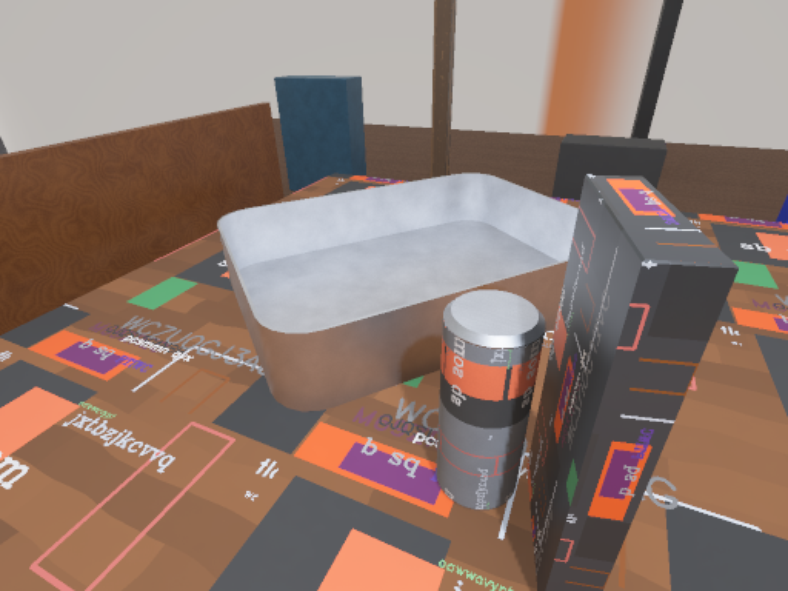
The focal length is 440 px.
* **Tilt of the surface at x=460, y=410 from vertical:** 0 deg
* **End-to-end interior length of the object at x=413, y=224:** 386 millimeters
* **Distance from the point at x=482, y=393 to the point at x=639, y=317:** 105 millimeters
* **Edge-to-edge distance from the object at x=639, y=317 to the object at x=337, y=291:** 116 millimeters
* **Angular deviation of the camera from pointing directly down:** 59 deg
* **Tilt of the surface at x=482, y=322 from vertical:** 90 deg
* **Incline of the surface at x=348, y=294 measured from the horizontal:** 0 deg
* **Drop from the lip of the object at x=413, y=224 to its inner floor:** 74 millimeters
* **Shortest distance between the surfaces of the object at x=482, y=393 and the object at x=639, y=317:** 8 millimeters
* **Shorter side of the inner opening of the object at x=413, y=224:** 292 millimeters
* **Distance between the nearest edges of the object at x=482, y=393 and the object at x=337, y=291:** 80 millimeters
